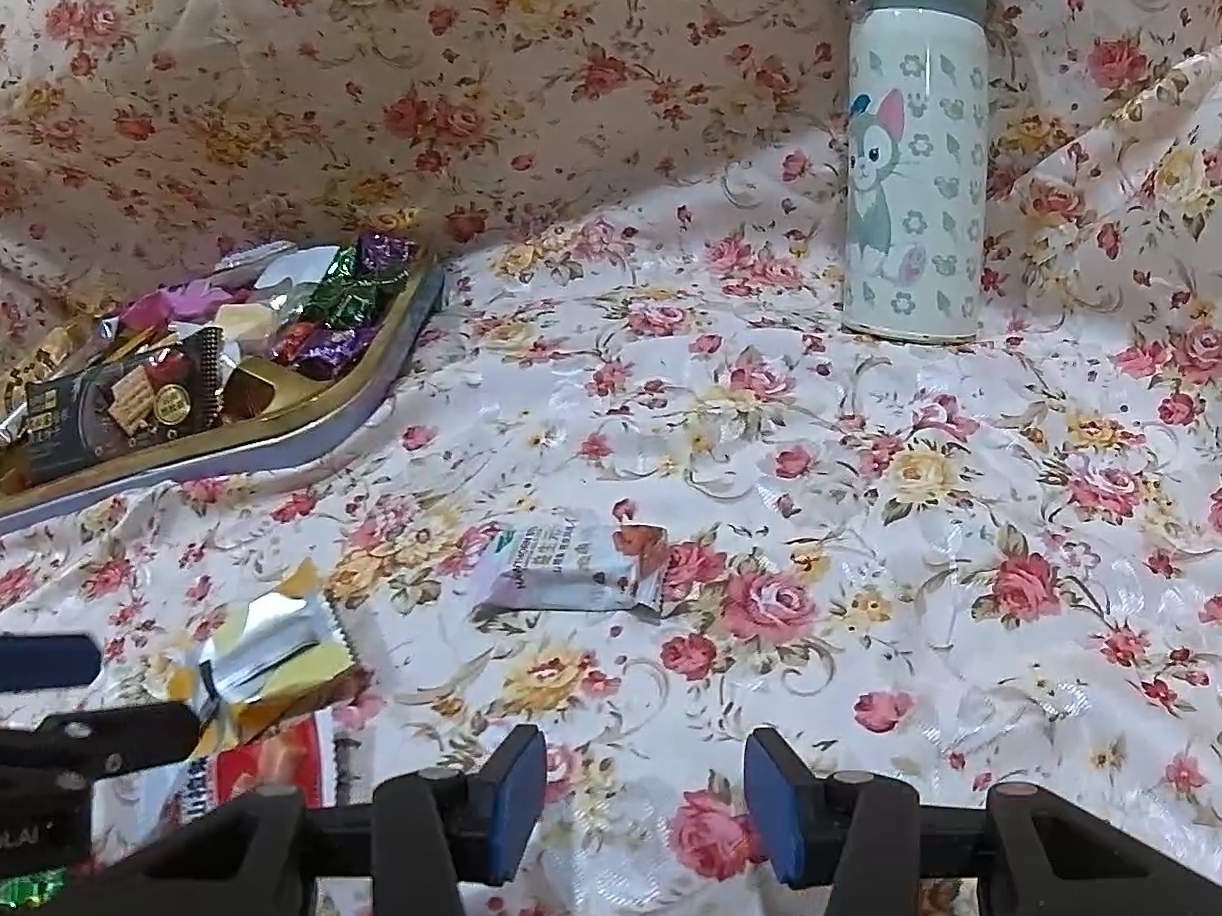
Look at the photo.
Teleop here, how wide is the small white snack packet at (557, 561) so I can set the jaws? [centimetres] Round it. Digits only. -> 3
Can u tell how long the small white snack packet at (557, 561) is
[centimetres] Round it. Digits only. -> 6
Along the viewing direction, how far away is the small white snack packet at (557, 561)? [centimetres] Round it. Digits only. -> 23
